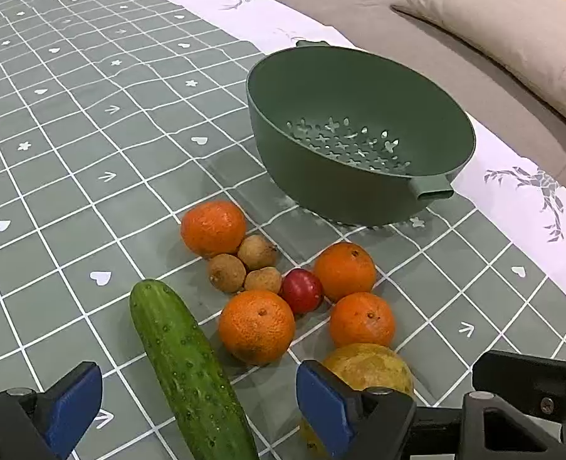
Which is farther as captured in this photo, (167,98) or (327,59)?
(167,98)

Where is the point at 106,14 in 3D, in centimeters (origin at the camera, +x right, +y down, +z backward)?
(-25.6, -33.6, -62.8)

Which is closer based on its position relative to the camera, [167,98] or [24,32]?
[167,98]

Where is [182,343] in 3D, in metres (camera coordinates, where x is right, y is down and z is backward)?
(-0.055, 0.063, -0.252)

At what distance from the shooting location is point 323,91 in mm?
452

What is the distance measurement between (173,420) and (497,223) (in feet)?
1.116

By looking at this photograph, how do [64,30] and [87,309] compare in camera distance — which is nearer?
[87,309]

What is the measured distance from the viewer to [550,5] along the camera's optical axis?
0.682m

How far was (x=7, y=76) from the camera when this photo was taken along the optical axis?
0.489 meters

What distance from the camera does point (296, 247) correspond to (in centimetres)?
36.1

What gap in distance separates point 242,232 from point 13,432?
0.263 m

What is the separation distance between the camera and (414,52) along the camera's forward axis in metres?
0.651

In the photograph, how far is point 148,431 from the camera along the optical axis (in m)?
0.248

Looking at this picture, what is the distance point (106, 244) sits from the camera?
0.335 meters

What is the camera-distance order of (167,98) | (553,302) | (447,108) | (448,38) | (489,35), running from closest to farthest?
(553,302), (447,108), (167,98), (489,35), (448,38)

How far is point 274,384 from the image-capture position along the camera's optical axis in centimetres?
28.1

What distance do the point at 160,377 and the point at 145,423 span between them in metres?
0.033

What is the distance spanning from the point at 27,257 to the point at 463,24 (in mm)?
694

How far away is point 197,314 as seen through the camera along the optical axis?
308mm

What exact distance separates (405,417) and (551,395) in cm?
6.6

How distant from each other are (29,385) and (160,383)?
0.089 meters

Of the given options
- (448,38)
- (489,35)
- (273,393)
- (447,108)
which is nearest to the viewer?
(273,393)

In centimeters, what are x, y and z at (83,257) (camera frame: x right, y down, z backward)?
(-14.7, 1.9, -32.4)
